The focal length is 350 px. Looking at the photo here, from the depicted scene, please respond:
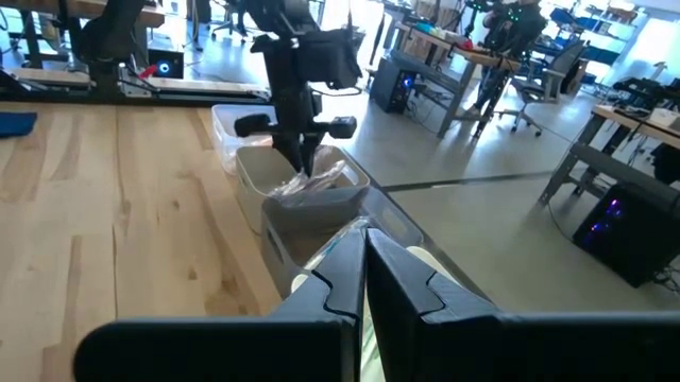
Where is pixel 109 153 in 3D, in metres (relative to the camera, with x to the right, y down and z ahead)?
(-0.396, -0.059, 0.594)

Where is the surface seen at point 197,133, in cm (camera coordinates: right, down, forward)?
(-29.6, -11.5, 72.6)

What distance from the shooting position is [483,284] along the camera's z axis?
1.829 m

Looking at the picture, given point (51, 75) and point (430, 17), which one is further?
point (430, 17)

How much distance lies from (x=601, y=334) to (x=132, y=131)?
77.8 centimetres

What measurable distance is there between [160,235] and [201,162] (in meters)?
0.201

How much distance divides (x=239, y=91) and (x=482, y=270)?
64.69 inches

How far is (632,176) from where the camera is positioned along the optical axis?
2.216m

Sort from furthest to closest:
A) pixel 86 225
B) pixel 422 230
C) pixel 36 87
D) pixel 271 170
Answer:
pixel 422 230
pixel 36 87
pixel 271 170
pixel 86 225

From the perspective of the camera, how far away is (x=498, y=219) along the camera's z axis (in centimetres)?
245.6

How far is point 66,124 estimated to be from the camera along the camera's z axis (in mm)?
633

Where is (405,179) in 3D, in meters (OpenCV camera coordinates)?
(0.511, -0.059, 2.616)

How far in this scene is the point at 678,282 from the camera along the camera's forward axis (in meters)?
2.166

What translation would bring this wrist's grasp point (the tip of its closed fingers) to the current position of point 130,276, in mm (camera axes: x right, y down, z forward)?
(-256, 87, 296)

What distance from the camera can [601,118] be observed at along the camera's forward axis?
2.414 metres

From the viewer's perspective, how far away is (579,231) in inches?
94.10

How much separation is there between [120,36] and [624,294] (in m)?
2.707

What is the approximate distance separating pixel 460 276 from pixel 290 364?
1978 millimetres

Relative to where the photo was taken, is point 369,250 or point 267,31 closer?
point 369,250

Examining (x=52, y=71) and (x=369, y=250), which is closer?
(x=369, y=250)

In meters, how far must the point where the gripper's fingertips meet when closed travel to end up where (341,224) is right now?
0.467

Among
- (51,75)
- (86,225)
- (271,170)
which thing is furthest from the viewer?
(51,75)

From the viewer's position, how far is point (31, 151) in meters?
0.547

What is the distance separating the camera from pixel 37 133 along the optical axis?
1.936ft

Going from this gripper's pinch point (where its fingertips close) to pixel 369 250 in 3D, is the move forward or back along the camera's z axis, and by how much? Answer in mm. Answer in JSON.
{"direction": "back", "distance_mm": 18}

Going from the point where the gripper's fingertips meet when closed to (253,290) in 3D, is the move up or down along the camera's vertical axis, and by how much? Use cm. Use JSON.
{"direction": "down", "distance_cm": 11.1}

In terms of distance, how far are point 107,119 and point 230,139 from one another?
29.5cm
